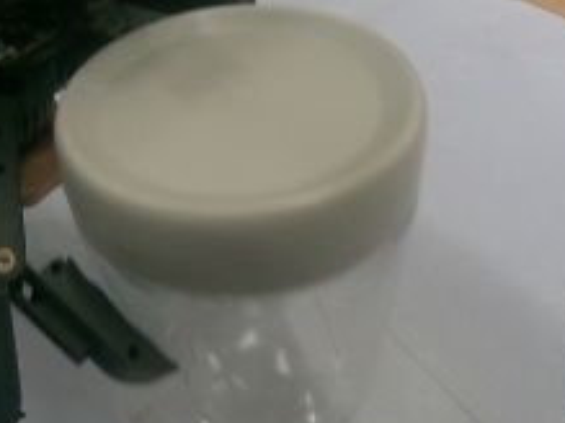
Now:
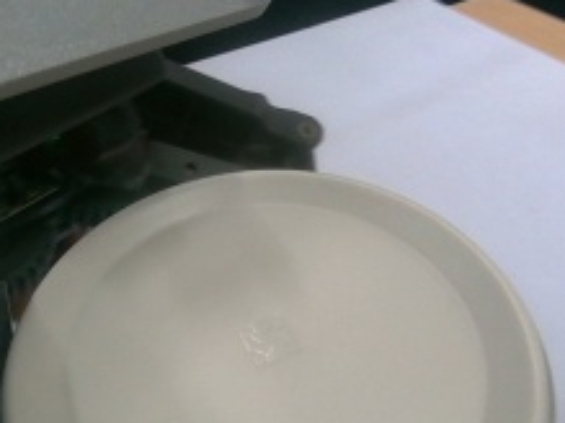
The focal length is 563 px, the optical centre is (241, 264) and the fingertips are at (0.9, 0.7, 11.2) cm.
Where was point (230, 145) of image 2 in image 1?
[182, 8]
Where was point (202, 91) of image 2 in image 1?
out of view
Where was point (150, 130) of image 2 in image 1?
out of view
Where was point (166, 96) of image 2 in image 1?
out of view
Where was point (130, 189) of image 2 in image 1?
[111, 35]
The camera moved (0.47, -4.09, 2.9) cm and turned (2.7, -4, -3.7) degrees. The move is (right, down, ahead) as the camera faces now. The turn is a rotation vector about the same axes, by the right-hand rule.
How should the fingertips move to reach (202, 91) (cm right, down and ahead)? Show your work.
Same point in image 1: out of view, so can't triangulate
Depth by eye ≈ 12.8 cm
Right of the camera = (x − centre x) × depth ÷ focal length = (202 − 241) × 12.8 ÷ 563 = -0.9 cm
Down from the camera = (y − centre y) × depth ÷ focal length = (91 − 264) × 12.8 ÷ 563 = -3.9 cm
From the fingertips = (right, down, depth) − fingertips = (-0.9, -3.9, 12.8) − (0.9, 0.7, 11.2) = (-1.8, -4.6, 1.6) cm
Is that point where the fingertips would close? no
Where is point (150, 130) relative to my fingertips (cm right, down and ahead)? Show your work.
Same point in image 1: out of view, so can't triangulate
Depth by eye ≈ 13.1 cm
Right of the camera = (x − centre x) × depth ÷ focal length = (150 − 241) × 13.1 ÷ 563 = -2.1 cm
Down from the camera = (y − centre y) × depth ÷ focal length = (130 − 264) × 13.1 ÷ 563 = -3.1 cm
From the fingertips = (right, down, depth) − fingertips = (-2.1, -3.1, 13.1) − (0.9, 0.7, 11.2) = (-3.0, -3.8, 1.9) cm
Is that point where the fingertips would close? no
